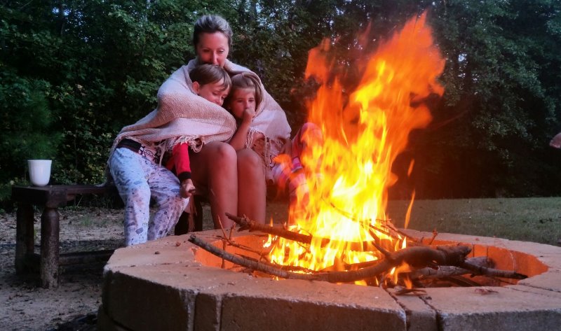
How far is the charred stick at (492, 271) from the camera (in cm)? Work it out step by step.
Opposite edges: (459, 265), (524, 279)
Actual span ≈ 26.7 cm
Apparent span = √((524 - 459)² + (279 - 265)²) = 66 px
Focal length ≈ 500 px
Depth = focal length × actual span / apparent span = 500 × 26.7 / 66 = 202.3 cm
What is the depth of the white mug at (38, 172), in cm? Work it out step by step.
Opposite edges: (39, 159), (39, 186)
Actual span ≈ 19.6 cm
Apparent span = 186 - 159 = 27 px
Depth = focal length × actual span / apparent span = 500 × 19.6 / 27 = 363.0 cm
